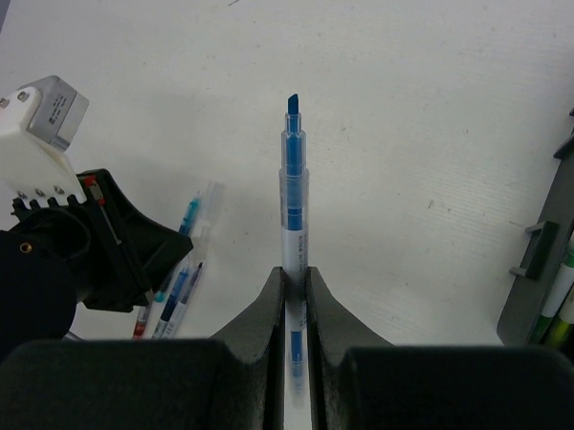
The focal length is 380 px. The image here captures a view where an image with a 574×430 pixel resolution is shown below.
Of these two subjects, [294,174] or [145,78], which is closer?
[294,174]

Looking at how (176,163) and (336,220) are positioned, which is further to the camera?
(176,163)

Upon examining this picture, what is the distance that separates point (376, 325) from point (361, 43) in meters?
0.249

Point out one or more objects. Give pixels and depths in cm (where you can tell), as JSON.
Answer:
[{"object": "clear cap", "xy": [297, 385]}, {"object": "black organiser tray", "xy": [547, 265], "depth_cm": 20.0}]

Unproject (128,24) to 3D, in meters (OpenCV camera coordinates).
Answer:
(-0.189, -0.228, 0.458)

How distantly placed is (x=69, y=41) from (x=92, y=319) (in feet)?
1.164

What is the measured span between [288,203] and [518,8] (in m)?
0.293

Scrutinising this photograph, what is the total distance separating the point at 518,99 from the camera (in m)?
0.284

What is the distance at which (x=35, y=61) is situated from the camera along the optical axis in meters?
0.519

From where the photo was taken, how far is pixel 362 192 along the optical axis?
325 mm

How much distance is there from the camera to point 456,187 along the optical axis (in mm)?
295

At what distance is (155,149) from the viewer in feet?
1.382

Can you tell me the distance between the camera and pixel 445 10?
0.313 m

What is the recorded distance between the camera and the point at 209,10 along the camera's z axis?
16.19 inches

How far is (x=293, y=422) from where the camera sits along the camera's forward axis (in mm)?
327

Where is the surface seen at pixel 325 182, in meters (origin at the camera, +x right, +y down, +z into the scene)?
(0.035, -0.030, 0.339)

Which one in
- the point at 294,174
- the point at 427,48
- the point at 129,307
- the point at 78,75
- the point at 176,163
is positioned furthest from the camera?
the point at 78,75

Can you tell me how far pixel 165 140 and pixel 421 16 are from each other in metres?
0.282
